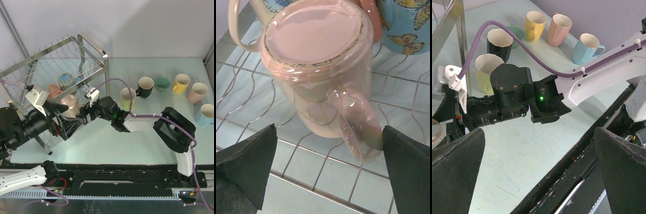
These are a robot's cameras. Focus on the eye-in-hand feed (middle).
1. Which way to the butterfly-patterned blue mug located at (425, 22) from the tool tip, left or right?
Right
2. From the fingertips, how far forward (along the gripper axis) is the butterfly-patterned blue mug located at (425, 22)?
11.5 cm
